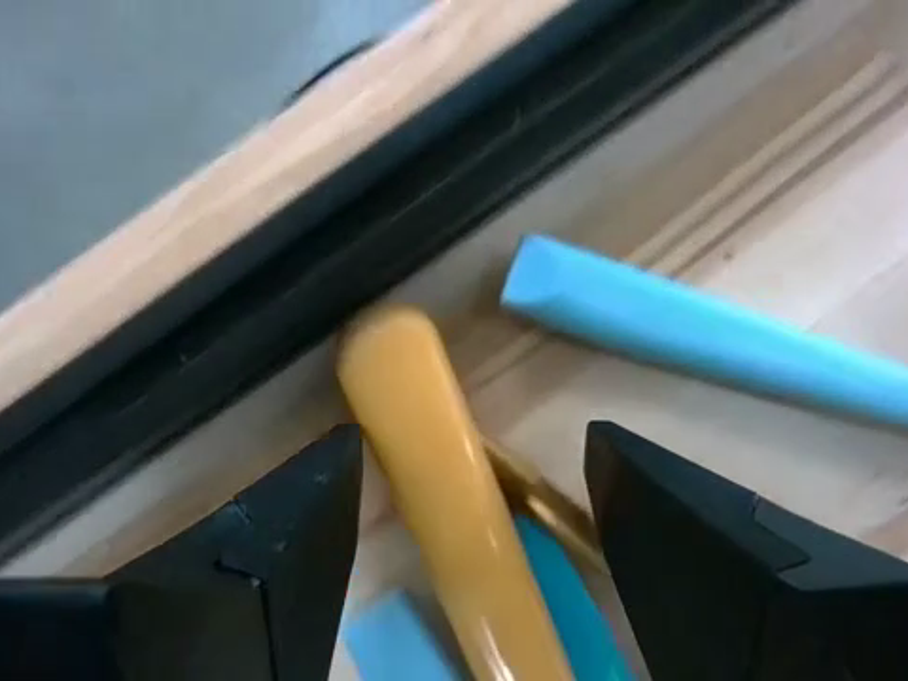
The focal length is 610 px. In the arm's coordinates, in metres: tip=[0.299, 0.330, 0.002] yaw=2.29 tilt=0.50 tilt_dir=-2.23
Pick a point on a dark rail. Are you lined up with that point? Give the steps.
Dark rail: pixel (288, 341)
Going straight down, the gripper lands at: (480, 452)
Offset right in the image ≈ -0.035 m
Offset up in the image ≈ 0.020 m
Image right, in the arm's axes = (cos(yaw), sin(yaw)) = (cos(2.29), sin(2.29)) = (-0.659, 0.752)
Image up, in the arm's axes = (-sin(yaw), cos(yaw)) = (-0.752, -0.659)
Move = offset right * image right + offset up * image up = -0.035 * (-0.659, 0.752) + 0.020 * (-0.752, -0.659) = (0.008, -0.040) m
New position = tip + move = (0.299, 0.330) + (0.008, -0.040) = (0.307, 0.290) m
Length of the move = sqrt(0.008^2 + (-0.040)^2) = 0.041 m
Lined up (within 0.02 m)? 0.041 >= 0.02, so no
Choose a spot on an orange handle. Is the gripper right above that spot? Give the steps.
Orange handle: pixel (428, 473)
Going straight down, the gripper lands at: (480, 452)
Offset right in the image ≈ -0.009 m
Offset up in the image ≈ -0.004 m
Image right, in the arm's axes = (cos(yaw), sin(yaw)) = (cos(2.29), sin(2.29)) = (-0.659, 0.752)
Image up, in the arm's axes = (-sin(yaw), cos(yaw)) = (-0.752, -0.659)
Move = offset right * image right + offset up * image up = -0.009 * (-0.659, 0.752) + (-0.004) * (-0.752, -0.659) = (0.009, -0.004) m
New position = tip + move = (0.299, 0.330) + (0.009, -0.004) = (0.308, 0.326) m
Length of the move = sqrt(0.009^2 + (-0.004)^2) = 0.010 m
Lined up (within 0.02 m)? 0.010 < 0.02, so yes
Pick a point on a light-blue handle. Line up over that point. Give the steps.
Light-blue handle: pixel (740, 345)
Going straight down, the gripper lands at: (480, 452)
Offset right in the image ≈ 0.046 m
Offset up in the image ≈ 0.019 m
Image right, in the arm's axes = (cos(yaw), sin(yaw)) = (cos(2.29), sin(2.29)) = (-0.659, 0.752)
Image up, in the arm's axes = (-sin(yaw), cos(yaw)) = (-0.752, -0.659)
Move = offset right * image right + offset up * image up = 0.046 * (-0.659, 0.752) + 0.019 * (-0.752, -0.659) = (-0.045, 0.022) m
New position = tip + move = (0.299, 0.330) + (-0.045, 0.022) = (0.254, 0.352) m
Length of the move = sqrt((-0.045)^2 + 0.022^2) = 0.050 m
Already lined up (within 0.02 m)? 0.050 >= 0.02, so no
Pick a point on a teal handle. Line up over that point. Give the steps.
Teal handle: pixel (572, 596)
Going straight down, the gripper lands at: (480, 452)
Offset right in the image ≈ 0.017 m
Offset up in the image ≈ -0.025 m
Image right, in the arm's axes = (cos(yaw), sin(yaw)) = (cos(2.29), sin(2.29)) = (-0.659, 0.752)
Image up, in the arm's axes = (-sin(yaw), cos(yaw)) = (-0.752, -0.659)
Move = offset right * image right + offset up * image up = 0.017 * (-0.659, 0.752) + (-0.025) * (-0.752, -0.659) = (0.008, 0.029) m
New position = tip + move = (0.299, 0.330) + (0.008, 0.029) = (0.307, 0.359) m
Length of the move = sqrt(0.008^2 + 0.029^2) = 0.030 m
Already lined up (within 0.02 m)? 0.030 >= 0.02, so no
